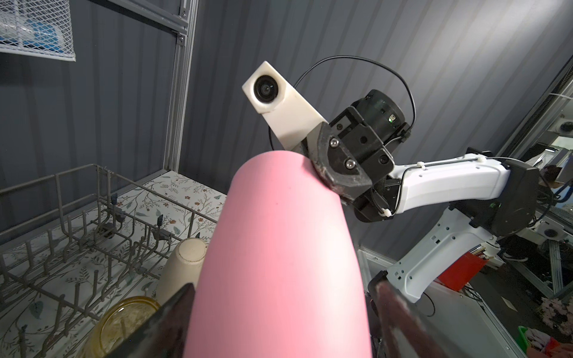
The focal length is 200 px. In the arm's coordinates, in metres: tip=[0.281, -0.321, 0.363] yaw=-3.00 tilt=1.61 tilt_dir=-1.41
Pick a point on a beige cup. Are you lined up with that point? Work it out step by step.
Beige cup: at (186, 263)
Spot straight below the gripper: (285, 295)
Gap right in the image ≈ -0.102 m
Gap up in the image ≈ 0.174 m
Image right, in the arm's axes = (cos(yaw), sin(yaw)) = (cos(-3.00), sin(-3.00)) = (-0.990, -0.141)
Image up, in the arm's axes = (-sin(yaw), cos(yaw)) = (0.141, -0.990)
Move = gap right · image right + gap up · image up = -0.102 · (-0.990, -0.141) + 0.174 · (0.141, -0.990) = (0.126, -0.158) m
Goal = tip + move = (0.281, -0.321) + (0.126, -0.158) = (0.407, -0.479) m
Distance to move = √(0.126² + (-0.158)²) = 0.202 m
Lined up (within 0.02 m)? 0.202 ≥ 0.02, so no
